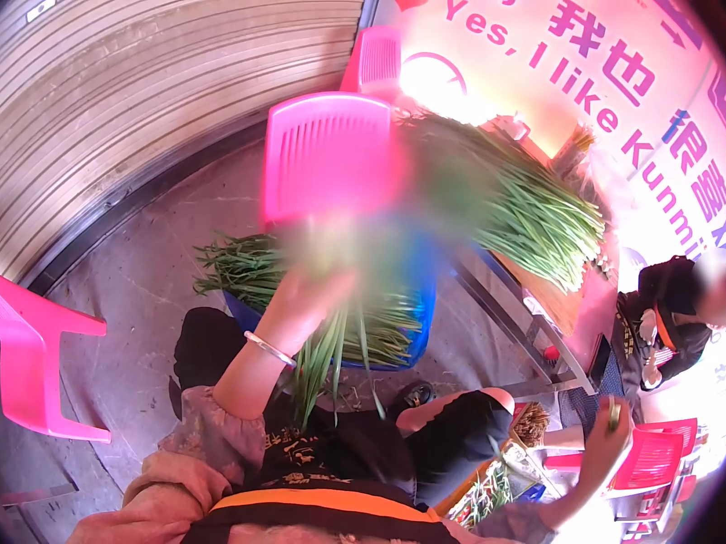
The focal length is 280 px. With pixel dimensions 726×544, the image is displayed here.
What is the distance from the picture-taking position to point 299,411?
0.404 m

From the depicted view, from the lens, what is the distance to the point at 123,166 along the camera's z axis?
0.674 metres

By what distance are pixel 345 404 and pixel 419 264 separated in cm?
49.6

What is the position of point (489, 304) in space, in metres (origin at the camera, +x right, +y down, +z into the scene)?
(0.339, 0.087, 0.692)

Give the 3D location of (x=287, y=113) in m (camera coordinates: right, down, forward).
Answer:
(-0.133, -0.292, 0.439)

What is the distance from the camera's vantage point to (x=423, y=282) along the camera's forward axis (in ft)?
2.047

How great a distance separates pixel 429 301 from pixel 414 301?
0.038 m

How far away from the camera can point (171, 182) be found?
35.80 inches

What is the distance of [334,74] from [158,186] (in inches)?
38.39

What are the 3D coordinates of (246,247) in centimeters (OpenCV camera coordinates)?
(-25.3, -5.3, 56.9)

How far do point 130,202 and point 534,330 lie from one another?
1486mm

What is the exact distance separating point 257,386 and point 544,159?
118.2cm

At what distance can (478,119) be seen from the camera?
1.033 m

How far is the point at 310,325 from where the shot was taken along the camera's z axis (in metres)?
0.263

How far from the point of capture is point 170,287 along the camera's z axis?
2.691 feet

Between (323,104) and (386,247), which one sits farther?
(386,247)

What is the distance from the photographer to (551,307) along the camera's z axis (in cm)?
51.6

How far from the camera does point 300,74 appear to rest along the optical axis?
104.4 centimetres

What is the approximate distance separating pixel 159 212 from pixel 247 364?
1.011 metres
